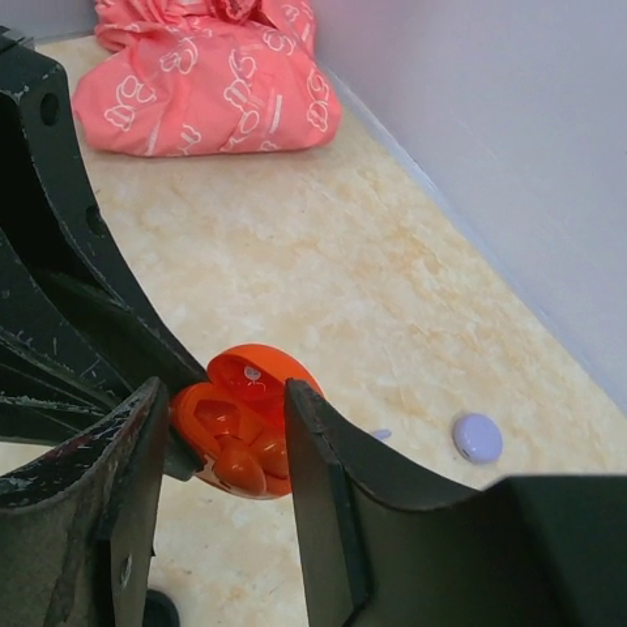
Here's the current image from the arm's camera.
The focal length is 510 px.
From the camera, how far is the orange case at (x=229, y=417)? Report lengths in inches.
The orange case at (x=229, y=417) has a depth from the camera of 6.4 inches.
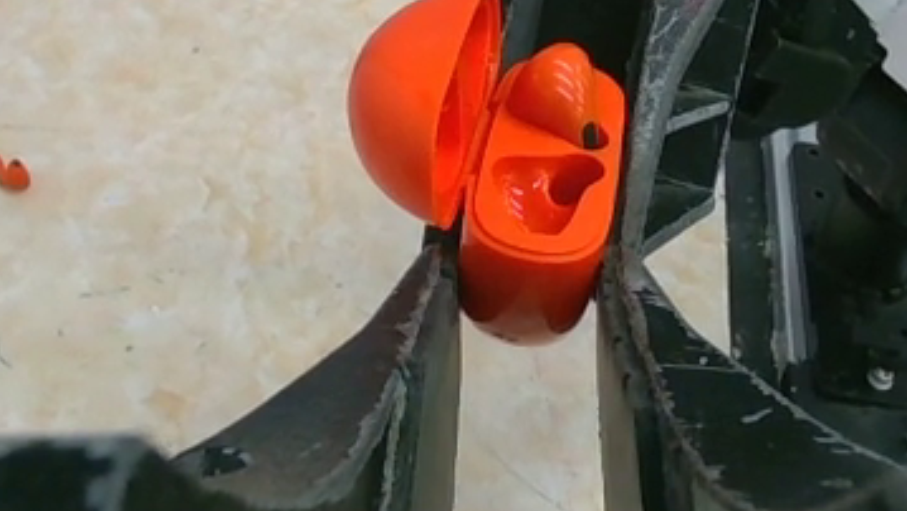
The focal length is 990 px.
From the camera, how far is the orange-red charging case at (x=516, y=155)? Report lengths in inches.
The orange-red charging case at (x=516, y=155) has a depth from the camera of 5.5 inches.
